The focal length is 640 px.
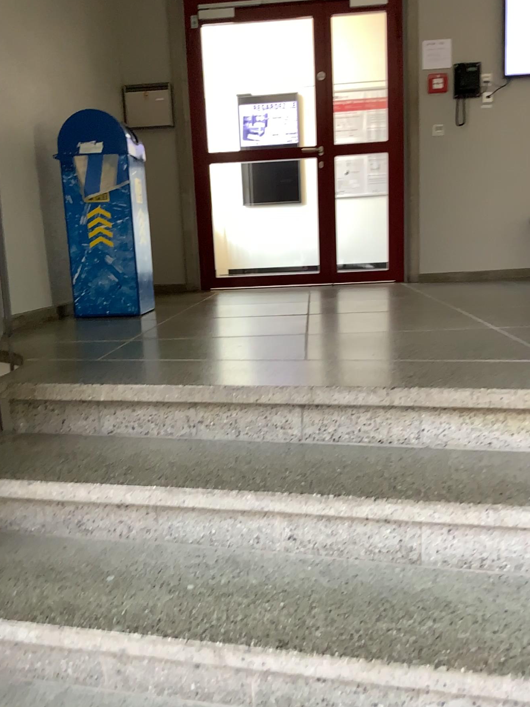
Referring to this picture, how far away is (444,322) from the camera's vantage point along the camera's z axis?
8.74 feet

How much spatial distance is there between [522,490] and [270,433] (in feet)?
2.12

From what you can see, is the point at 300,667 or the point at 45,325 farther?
the point at 45,325

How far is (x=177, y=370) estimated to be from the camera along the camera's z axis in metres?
1.96

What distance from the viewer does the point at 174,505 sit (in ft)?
5.06

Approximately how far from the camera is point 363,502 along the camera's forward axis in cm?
140

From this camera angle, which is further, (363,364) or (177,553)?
(363,364)

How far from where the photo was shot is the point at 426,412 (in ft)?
5.37

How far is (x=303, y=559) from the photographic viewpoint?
141cm

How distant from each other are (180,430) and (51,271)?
207cm

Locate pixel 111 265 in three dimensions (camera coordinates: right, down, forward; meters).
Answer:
(-0.84, -0.48, 3.46)

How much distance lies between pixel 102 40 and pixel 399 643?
183 inches

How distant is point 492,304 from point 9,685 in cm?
269

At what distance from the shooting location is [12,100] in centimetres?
309

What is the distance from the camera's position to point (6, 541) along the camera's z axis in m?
1.58

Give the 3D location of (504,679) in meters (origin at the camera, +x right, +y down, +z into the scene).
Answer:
(0.39, 0.54, 1.06)

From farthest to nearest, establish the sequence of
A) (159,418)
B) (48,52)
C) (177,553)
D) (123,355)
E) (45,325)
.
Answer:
(48,52) > (45,325) > (123,355) > (159,418) > (177,553)

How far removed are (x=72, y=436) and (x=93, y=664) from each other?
0.71 metres

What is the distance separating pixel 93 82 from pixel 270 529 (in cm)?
387

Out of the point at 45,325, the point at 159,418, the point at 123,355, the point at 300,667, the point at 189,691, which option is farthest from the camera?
the point at 45,325

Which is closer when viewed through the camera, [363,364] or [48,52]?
[363,364]

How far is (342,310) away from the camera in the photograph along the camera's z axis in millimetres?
3197

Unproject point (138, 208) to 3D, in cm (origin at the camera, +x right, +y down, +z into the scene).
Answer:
(-69, -79, 348)
